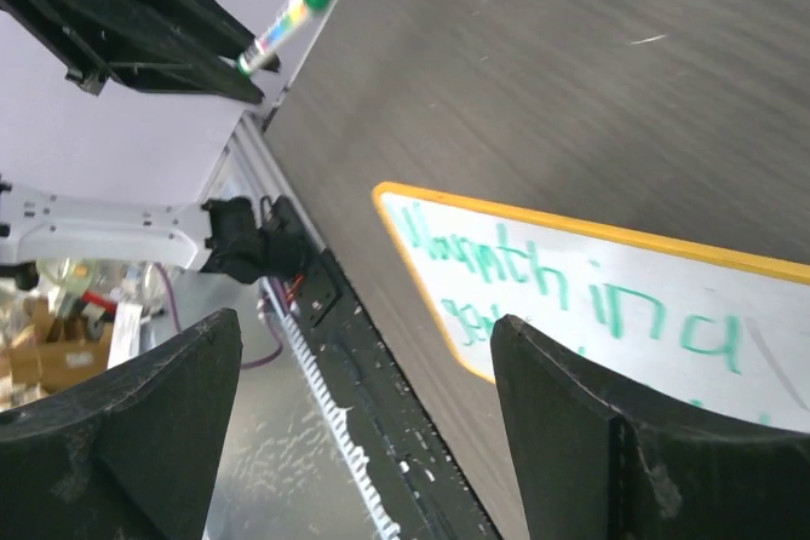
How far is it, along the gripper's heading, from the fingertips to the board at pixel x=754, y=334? 1.2 in
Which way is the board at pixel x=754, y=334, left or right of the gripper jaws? right
